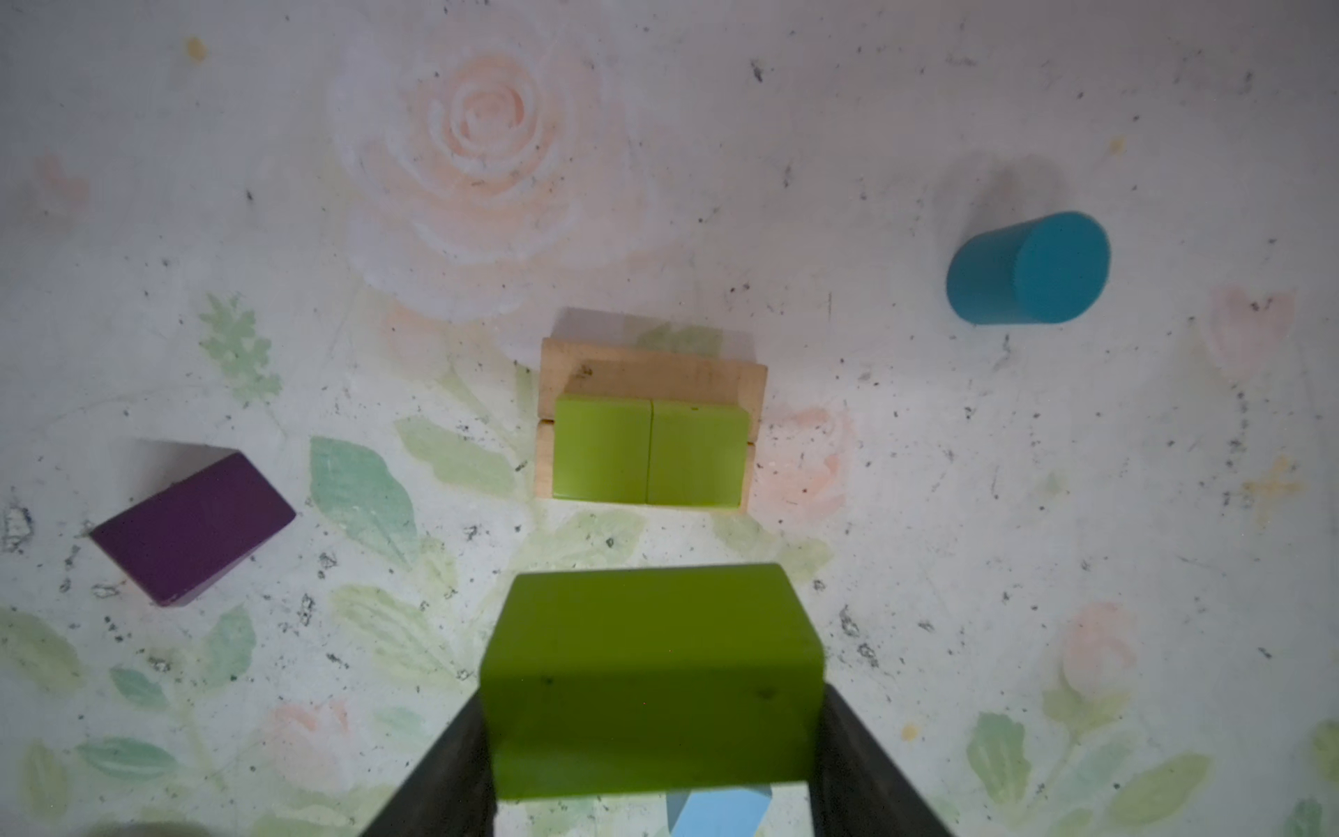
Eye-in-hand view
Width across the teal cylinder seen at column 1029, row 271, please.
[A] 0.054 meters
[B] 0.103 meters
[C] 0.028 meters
C
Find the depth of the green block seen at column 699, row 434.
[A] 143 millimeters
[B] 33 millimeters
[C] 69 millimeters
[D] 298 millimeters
A
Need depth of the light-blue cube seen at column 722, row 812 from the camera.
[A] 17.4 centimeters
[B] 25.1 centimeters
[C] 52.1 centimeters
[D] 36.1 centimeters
A
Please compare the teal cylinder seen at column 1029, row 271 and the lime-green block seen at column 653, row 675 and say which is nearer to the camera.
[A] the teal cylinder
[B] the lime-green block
B
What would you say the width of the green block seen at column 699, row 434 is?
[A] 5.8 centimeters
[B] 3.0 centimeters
B
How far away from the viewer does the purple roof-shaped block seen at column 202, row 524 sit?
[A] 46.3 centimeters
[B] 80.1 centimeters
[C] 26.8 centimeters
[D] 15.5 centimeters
D
